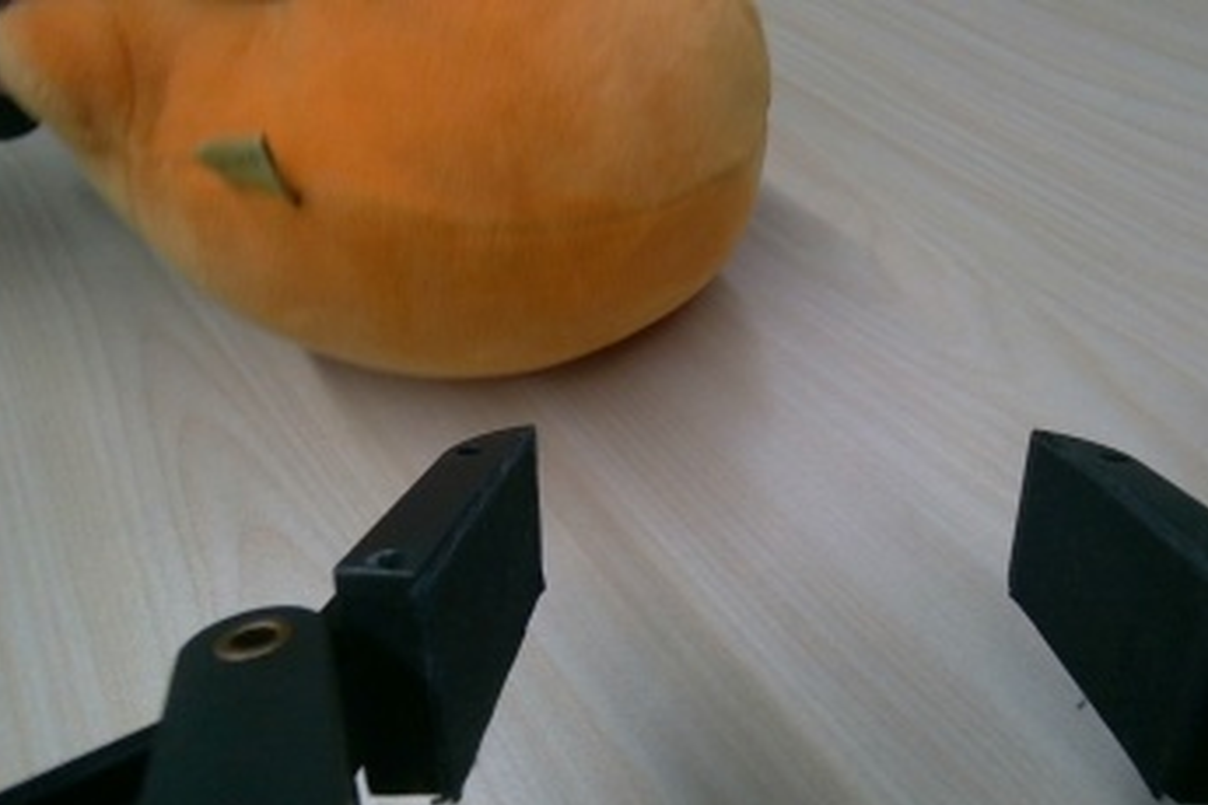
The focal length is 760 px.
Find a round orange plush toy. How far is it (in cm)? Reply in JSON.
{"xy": [442, 180], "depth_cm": 13.8}
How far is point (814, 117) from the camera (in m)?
0.259
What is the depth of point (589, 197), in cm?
14.5
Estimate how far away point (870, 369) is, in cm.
19.0
